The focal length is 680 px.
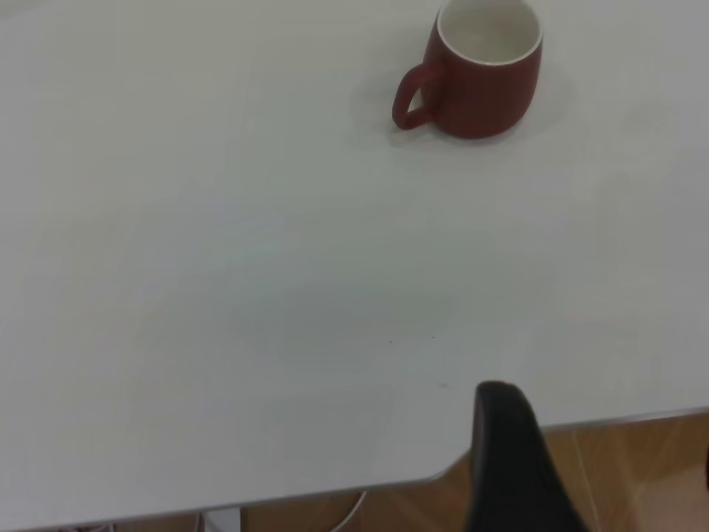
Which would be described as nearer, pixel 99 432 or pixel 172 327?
pixel 99 432

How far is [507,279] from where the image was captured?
19.93 inches

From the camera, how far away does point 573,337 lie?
0.487 meters

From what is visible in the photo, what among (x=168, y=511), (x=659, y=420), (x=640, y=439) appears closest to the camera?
(x=168, y=511)

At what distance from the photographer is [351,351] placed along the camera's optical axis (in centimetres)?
48.3

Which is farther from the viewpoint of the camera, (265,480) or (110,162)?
(110,162)

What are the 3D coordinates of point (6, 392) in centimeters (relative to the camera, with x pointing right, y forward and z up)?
(-24.4, 47.1, -8.2)

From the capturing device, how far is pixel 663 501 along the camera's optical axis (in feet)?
3.767

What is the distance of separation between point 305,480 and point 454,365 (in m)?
0.129

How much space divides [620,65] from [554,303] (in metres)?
0.237

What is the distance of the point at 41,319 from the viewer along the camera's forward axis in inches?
19.41

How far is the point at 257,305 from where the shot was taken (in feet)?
1.633

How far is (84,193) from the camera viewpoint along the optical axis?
0.538m

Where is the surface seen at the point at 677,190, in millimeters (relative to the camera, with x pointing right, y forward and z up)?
(248, 539, 66)

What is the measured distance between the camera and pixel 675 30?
1.998 feet

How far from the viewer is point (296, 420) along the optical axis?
1.517ft

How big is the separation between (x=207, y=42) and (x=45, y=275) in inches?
9.72

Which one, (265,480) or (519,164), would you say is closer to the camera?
(265,480)

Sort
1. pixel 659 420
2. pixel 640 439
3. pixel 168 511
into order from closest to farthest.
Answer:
1. pixel 168 511
2. pixel 659 420
3. pixel 640 439

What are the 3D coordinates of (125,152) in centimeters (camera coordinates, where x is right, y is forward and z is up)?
(-19.1, 55.4, 9.9)

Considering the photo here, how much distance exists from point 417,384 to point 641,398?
153 millimetres

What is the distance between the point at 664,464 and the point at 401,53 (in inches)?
35.89

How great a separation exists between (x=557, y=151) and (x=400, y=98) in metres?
0.138
